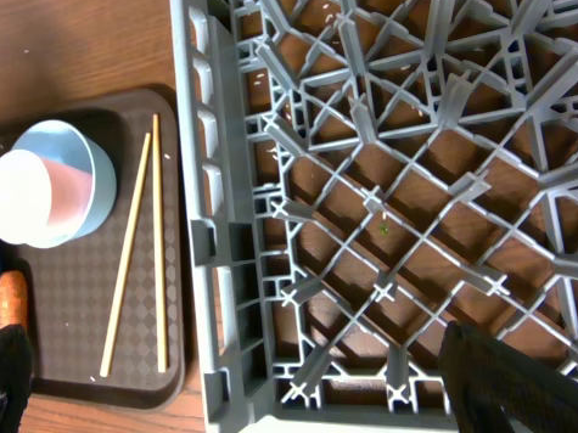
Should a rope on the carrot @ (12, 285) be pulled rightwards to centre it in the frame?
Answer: yes
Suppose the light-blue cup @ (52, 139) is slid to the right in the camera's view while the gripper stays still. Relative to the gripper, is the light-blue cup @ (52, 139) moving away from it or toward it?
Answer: toward it
